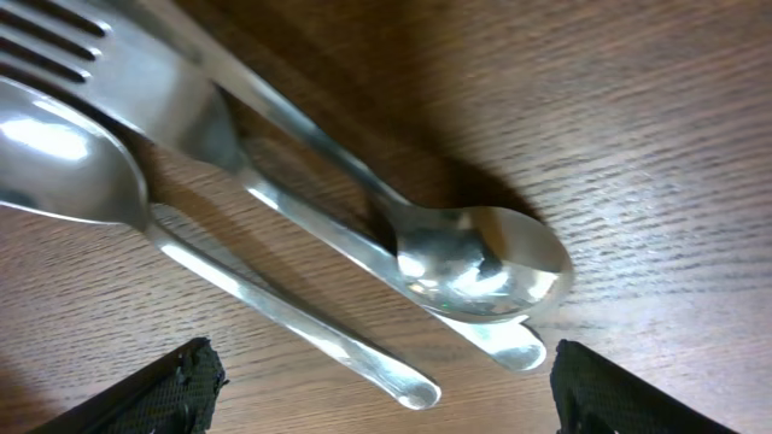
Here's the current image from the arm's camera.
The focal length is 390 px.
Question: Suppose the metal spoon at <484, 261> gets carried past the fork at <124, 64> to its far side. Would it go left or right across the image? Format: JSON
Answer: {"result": "left"}

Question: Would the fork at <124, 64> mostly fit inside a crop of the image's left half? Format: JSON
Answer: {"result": "yes"}

